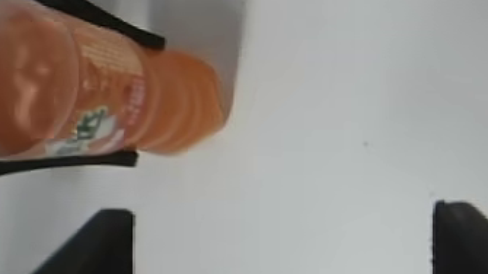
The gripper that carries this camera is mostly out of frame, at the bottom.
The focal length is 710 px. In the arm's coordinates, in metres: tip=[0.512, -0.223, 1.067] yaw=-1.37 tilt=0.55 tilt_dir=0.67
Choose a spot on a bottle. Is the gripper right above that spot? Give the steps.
Bottle: at (69, 95)
Where the gripper would land: (410, 183)
Offset right in the image ≈ -0.109 m
Offset up in the image ≈ 0.040 m
Image right, in the arm's axes = (cos(yaw), sin(yaw)) = (cos(-1.37), sin(-1.37)) = (0.199, -0.980)
Image up, in the arm's axes = (-sin(yaw), cos(yaw)) = (0.980, 0.199)
Move = offset right × image right + offset up × image up = -0.109 × (0.199, -0.980) + 0.040 × (0.980, 0.199) = (0.018, 0.115) m
Goal = tip + move = (0.512, -0.223) + (0.018, 0.115) = (0.530, -0.108) m
Distance to move = √(0.018² + 0.115²) = 0.116 m
Lined up (within 0.02 m)? 0.116 ≥ 0.02, so no
